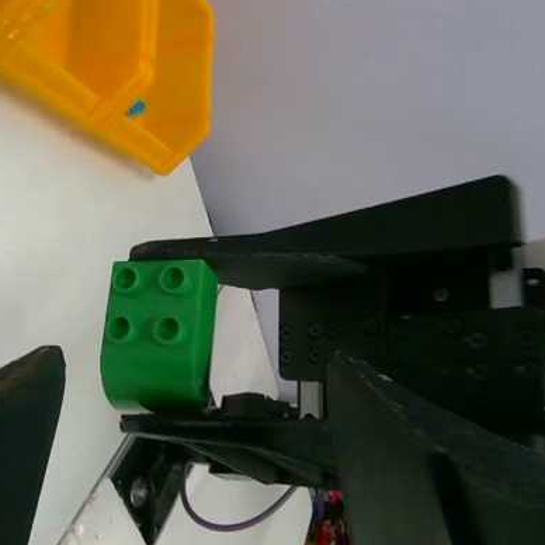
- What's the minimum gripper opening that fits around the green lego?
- 3.4 cm.
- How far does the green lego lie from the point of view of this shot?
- 17.2 cm.
